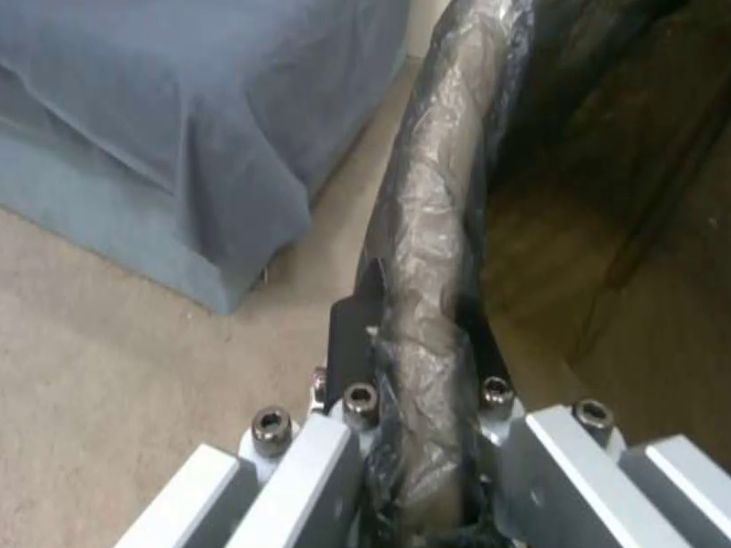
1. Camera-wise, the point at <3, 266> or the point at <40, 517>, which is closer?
point at <40, 517>
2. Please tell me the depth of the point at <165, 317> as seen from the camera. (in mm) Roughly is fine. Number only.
625
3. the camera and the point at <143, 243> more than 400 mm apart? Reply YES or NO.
YES
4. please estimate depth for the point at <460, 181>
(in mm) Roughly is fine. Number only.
122
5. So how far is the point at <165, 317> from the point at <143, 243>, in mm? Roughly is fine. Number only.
86
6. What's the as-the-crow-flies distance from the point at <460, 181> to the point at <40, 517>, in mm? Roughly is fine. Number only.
550
